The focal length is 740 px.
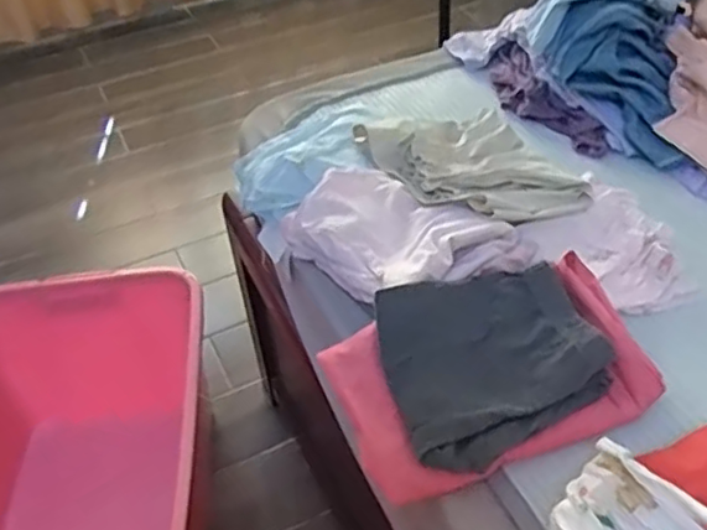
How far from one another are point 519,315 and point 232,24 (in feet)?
7.035

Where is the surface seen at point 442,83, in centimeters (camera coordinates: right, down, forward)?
(12.3, -25.0, 102.2)

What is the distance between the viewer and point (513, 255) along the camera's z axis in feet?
2.303

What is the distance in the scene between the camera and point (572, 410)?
0.593m

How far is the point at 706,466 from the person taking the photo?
20.96 inches

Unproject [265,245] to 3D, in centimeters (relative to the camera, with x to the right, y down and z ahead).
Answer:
(-9.7, -2.1, 81.9)

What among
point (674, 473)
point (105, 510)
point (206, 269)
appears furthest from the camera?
point (206, 269)

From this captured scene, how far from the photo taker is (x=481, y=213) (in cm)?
71.0

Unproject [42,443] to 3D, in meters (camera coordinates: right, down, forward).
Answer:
(-0.546, 0.315, 1.299)

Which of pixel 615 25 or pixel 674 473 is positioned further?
pixel 615 25

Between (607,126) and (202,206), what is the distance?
3.455 feet

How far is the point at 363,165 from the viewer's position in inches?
33.21

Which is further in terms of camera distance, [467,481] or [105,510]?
[105,510]

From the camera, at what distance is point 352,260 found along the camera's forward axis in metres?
0.710

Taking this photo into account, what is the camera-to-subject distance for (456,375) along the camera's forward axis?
1.969 feet

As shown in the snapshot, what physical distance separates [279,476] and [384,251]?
2.219 ft

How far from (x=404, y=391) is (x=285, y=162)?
36.4 centimetres

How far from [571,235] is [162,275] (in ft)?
2.308

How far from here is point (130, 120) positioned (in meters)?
2.237

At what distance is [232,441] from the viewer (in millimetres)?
1316

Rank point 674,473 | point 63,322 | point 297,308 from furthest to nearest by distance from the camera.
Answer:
point 63,322
point 297,308
point 674,473

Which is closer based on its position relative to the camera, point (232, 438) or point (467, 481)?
point (467, 481)

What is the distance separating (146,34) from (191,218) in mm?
1027
